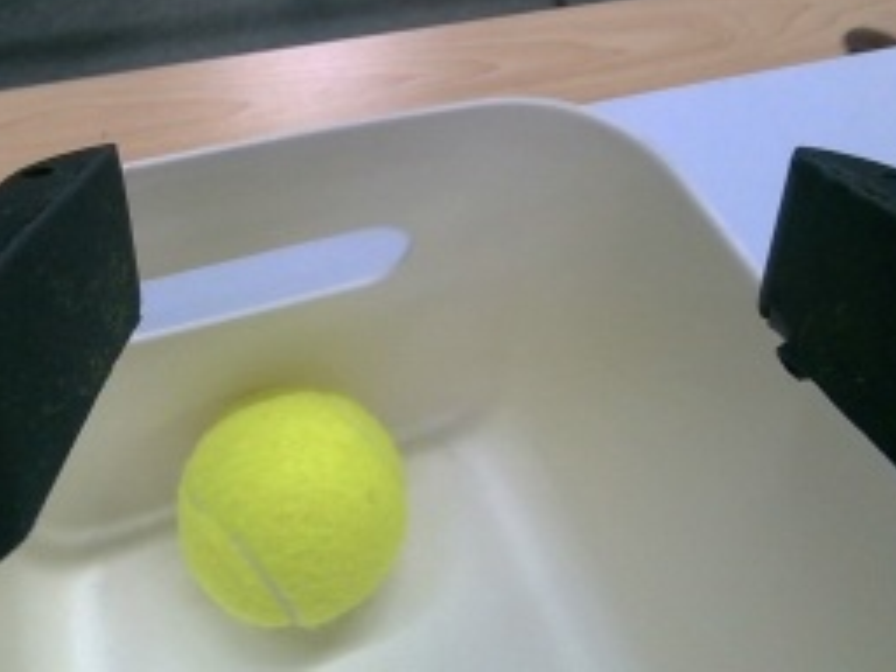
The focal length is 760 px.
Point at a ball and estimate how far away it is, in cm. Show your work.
Position in the image: (295, 509)
Endpoints: (292, 390), (292, 624)
Span in pixels = 624 - 390 = 234 px
Actual span ≈ 6.5 cm
Distance from the camera = focal length × actual span / span in pixels = 760 × 6.5 / 234 = 21.1 cm
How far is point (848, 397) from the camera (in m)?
0.084
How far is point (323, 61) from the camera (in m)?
0.421
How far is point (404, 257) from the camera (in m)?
0.207
